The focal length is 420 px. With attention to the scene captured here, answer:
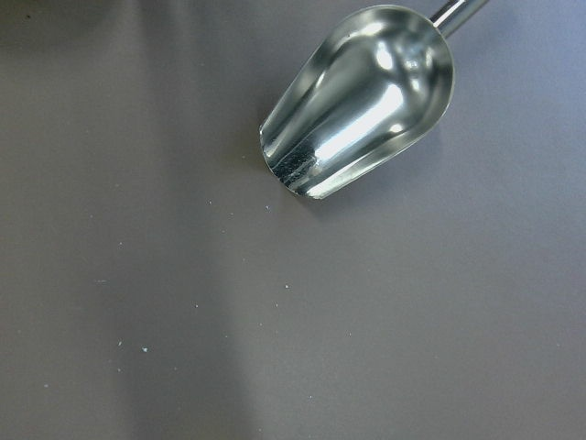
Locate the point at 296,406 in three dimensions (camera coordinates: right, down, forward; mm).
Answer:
(2, 145, 326)

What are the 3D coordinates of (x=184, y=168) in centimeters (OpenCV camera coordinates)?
(-8.4, -3.9, 32.6)

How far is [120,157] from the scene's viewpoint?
325mm

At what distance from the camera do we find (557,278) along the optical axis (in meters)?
0.333

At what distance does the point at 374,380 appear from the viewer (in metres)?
0.328

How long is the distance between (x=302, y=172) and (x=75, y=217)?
0.177 m

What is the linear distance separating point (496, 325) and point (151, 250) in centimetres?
27.4

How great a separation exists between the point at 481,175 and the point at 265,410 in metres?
0.248

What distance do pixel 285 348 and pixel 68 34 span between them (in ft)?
0.966

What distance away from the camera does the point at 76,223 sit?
0.323 metres

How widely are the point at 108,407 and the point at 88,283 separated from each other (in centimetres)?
9.5

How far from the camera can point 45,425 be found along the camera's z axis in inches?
12.60

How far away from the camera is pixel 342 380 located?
1.074 feet

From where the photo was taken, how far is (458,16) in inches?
11.28

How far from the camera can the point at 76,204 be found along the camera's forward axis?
0.323 metres

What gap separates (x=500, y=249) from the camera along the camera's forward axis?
332mm

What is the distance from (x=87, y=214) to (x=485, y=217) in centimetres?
30.8

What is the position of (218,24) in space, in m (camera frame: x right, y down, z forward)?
(-0.059, -0.151, 0.329)
